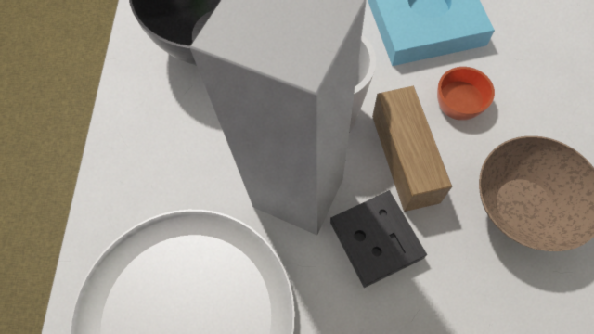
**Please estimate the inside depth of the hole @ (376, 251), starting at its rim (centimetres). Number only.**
0.8

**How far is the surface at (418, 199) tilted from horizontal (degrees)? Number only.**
90

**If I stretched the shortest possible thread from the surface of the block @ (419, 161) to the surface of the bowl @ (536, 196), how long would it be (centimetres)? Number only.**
2.3

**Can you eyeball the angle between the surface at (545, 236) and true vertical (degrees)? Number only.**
41

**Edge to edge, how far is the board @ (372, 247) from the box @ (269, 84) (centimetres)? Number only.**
0.6

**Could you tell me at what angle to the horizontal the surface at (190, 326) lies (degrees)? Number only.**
0

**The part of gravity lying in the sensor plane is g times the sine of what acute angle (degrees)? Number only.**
23

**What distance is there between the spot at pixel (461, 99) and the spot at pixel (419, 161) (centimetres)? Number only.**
11.4

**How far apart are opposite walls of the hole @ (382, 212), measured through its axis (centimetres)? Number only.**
0.7

